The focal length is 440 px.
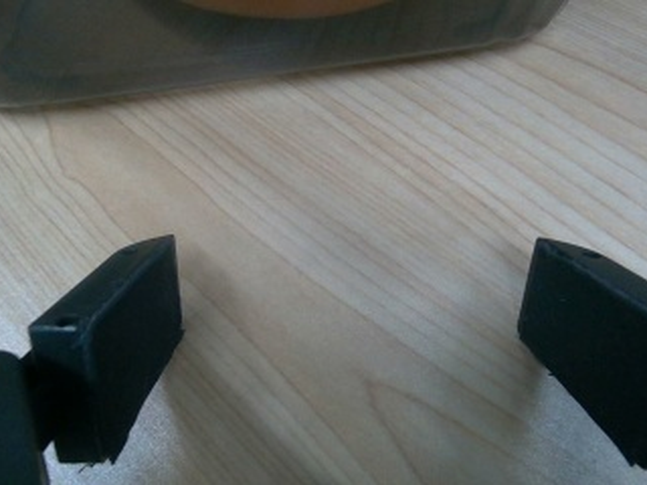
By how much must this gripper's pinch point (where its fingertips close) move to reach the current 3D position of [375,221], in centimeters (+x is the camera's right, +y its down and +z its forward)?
(0.9, -1.2, 0.3)

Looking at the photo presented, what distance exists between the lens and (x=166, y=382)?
95mm

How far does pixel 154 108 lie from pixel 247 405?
0.093m

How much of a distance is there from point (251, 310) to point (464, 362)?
5.0cm

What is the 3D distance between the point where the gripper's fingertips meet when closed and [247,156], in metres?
0.042

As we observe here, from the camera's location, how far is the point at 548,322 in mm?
83

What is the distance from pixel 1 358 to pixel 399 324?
0.250ft

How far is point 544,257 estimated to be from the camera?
0.084 m

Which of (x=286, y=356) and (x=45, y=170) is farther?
(x=45, y=170)

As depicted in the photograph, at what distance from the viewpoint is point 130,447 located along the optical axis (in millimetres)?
89

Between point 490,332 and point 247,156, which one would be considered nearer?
point 490,332

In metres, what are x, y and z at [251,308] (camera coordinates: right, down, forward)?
(-0.017, 0.016, 0.103)

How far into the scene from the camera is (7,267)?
10.7 cm

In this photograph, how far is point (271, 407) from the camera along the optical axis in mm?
93

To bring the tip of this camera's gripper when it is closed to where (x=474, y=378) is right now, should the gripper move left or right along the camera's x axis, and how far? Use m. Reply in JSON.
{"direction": "right", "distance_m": 0.028}

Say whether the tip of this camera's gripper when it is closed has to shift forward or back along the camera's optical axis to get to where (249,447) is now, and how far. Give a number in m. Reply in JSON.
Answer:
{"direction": "back", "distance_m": 0.023}

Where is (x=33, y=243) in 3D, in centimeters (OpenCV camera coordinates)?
(-7.5, 0.0, 11.0)

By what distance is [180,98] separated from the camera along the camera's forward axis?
5.29 inches

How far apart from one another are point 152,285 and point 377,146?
7.7cm

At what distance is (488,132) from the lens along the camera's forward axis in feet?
0.428

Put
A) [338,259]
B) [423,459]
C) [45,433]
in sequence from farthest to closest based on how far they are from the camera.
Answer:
[338,259] > [423,459] > [45,433]

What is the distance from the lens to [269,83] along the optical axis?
0.453 feet

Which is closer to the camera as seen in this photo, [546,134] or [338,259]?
[338,259]

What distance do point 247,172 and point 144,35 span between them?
0.044 metres

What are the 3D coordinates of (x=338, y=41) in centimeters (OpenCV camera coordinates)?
(0.4, -5.9, 12.8)

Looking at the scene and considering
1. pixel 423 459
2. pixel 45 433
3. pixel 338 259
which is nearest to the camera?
pixel 45 433
